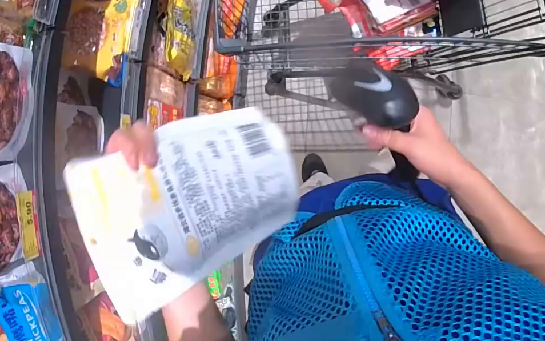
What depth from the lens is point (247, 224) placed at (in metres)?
0.38

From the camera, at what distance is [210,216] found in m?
0.35

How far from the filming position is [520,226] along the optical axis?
31.7 centimetres

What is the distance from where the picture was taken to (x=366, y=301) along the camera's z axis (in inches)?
9.39

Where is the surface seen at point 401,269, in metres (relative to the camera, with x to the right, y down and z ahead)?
(0.100, 0.081, 0.258)

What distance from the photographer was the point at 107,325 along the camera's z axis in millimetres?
587

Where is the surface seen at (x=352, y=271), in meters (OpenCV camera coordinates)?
(0.061, 0.081, 0.264)

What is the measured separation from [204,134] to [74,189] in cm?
15.0

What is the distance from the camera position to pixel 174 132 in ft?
1.15

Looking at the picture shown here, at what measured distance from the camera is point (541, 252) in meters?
0.30

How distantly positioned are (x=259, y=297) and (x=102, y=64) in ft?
1.71

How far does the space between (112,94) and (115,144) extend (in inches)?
14.66

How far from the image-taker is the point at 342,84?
38.3 cm

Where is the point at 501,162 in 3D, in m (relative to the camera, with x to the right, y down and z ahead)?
(0.955, -0.031, 1.248)

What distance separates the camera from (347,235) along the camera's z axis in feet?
0.99
